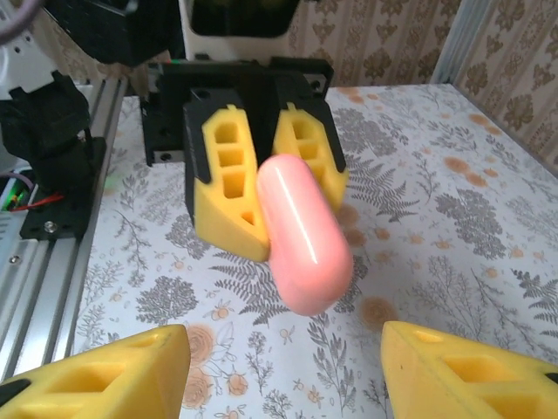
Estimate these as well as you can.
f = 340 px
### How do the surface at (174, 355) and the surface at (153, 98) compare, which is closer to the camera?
surface at (174, 355)

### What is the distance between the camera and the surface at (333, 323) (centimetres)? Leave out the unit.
35.7

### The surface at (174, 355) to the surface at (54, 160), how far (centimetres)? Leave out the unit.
41.8

